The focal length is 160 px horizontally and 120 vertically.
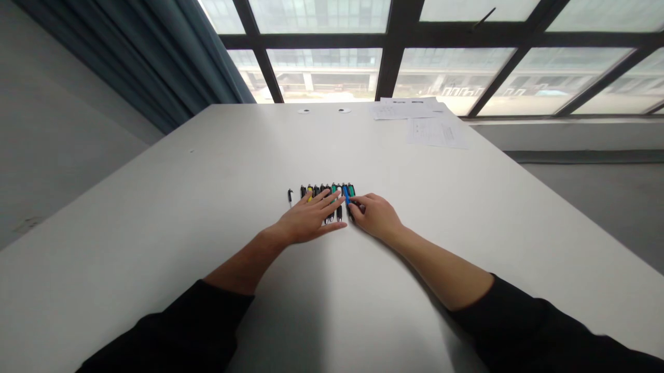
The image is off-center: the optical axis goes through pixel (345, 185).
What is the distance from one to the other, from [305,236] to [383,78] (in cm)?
142.6

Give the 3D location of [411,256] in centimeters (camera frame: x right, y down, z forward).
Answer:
(10.9, 15.5, 26.7)

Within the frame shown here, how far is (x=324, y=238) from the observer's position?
326mm

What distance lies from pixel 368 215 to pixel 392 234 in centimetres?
6.1

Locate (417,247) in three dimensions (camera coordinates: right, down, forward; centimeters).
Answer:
(11.9, 13.5, 26.8)

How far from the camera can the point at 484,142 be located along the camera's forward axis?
0.587 m

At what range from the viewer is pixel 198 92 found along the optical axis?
1005 millimetres

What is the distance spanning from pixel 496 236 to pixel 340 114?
0.823 metres

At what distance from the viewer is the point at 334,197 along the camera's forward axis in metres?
0.387

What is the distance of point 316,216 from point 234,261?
15.9 centimetres

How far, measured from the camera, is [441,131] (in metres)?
0.662

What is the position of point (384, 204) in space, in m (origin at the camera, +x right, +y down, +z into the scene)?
(0.076, 0.047, 0.313)

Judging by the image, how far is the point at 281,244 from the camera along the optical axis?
11.17 inches

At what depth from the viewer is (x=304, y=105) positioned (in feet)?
2.752

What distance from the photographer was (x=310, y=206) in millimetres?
351

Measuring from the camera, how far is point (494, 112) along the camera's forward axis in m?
1.548

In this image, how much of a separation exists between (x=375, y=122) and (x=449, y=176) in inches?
17.92
